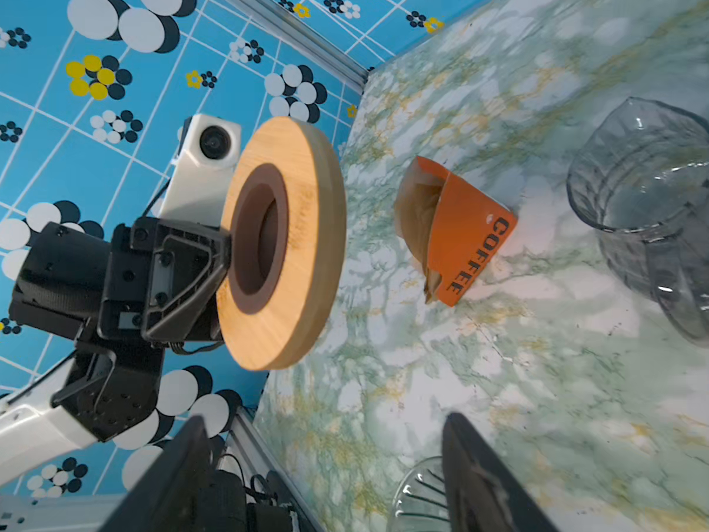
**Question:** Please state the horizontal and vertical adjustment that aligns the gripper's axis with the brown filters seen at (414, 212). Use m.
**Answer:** right by 0.092 m, down by 0.088 m

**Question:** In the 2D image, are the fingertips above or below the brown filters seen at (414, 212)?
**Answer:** below

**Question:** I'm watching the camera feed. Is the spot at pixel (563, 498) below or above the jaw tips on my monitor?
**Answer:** below

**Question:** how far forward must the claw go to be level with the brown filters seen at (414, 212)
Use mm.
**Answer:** around 279 mm

